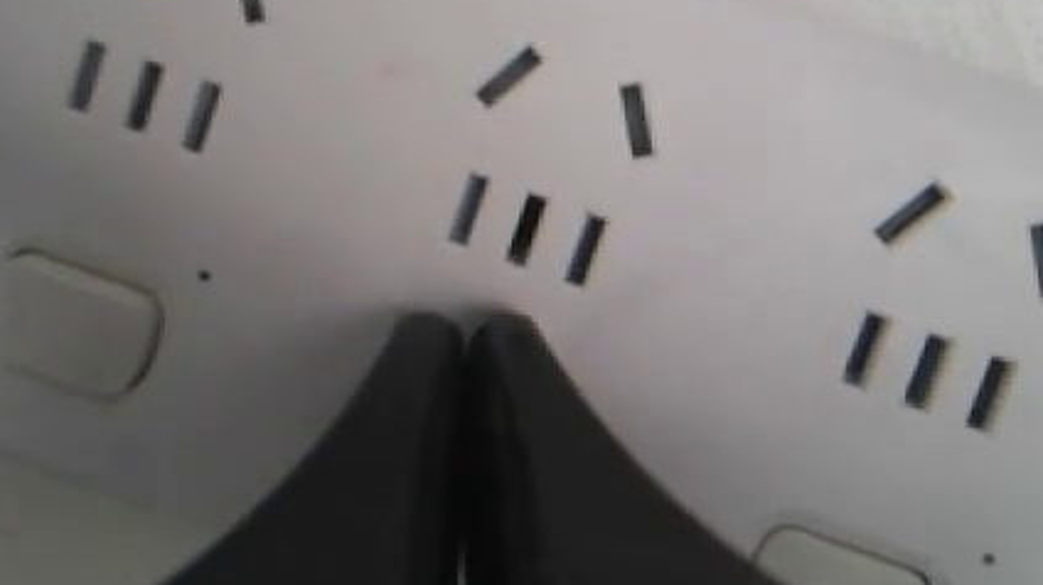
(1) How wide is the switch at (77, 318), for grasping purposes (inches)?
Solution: 0.7 in
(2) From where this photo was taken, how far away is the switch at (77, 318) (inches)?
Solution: 5.1 in
